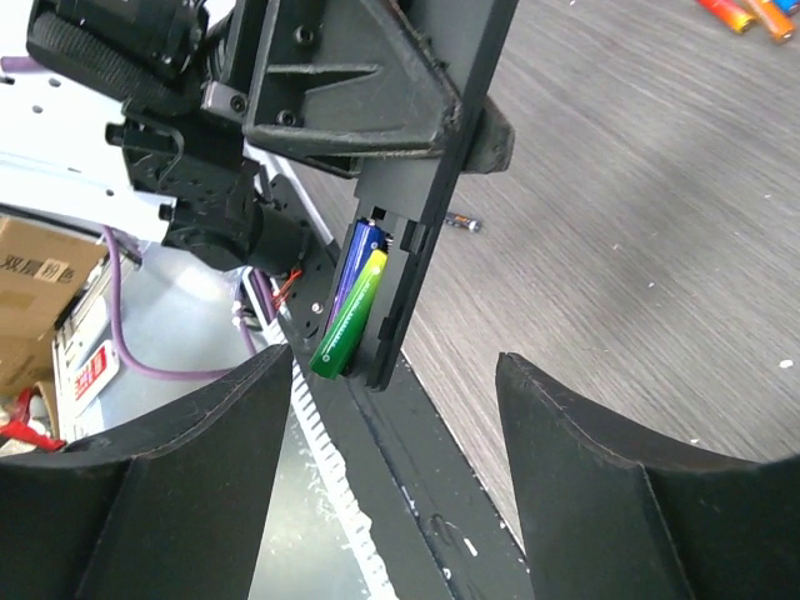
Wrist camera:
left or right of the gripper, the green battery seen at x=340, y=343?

Left.

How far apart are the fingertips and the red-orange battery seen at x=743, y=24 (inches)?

12.5 inches.

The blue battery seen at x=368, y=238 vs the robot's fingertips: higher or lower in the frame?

Higher.

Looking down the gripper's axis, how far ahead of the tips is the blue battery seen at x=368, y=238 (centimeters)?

3.2 centimeters.

